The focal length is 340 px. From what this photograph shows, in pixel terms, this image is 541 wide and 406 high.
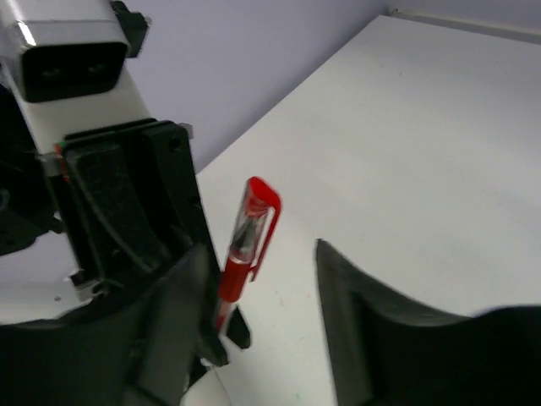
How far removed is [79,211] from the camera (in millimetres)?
162

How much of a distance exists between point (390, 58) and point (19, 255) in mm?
806

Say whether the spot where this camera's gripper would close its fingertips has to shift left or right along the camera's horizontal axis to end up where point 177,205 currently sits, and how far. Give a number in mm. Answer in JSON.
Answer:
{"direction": "left", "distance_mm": 45}

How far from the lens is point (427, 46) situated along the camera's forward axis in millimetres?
620

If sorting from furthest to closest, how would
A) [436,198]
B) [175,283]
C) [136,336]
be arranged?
[436,198]
[175,283]
[136,336]

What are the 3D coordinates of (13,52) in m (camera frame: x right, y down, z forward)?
(-0.100, -0.059, 0.128)

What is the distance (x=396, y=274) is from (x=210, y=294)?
0.32m

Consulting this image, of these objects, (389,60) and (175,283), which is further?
(389,60)

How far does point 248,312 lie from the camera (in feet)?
1.57

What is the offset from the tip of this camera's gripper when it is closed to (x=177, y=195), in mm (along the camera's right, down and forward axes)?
(-45, -24, 27)

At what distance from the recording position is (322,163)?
1.875 feet

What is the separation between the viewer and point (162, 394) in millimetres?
86

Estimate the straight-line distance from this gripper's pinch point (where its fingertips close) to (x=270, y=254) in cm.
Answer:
37.2

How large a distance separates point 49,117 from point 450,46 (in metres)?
0.66

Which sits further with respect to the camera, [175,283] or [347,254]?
[347,254]

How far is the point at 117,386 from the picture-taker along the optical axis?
65 millimetres

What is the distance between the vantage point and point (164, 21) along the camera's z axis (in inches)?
21.10

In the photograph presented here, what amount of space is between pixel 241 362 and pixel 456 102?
505 mm

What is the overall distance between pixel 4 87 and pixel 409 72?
605 millimetres

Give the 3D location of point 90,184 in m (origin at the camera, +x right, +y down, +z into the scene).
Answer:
(-0.083, -0.009, 0.151)

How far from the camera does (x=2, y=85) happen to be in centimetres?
18.7

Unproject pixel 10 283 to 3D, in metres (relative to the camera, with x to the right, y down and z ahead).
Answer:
(-0.307, 0.092, 0.387)

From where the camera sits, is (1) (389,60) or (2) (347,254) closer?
(2) (347,254)

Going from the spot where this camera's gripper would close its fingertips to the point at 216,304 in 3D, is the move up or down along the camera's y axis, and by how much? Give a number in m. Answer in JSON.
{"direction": "down", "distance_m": 0.029}

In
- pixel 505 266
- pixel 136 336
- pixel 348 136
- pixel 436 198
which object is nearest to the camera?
pixel 136 336

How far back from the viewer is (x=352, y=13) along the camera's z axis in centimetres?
70.6

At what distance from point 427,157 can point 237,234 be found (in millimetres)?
449
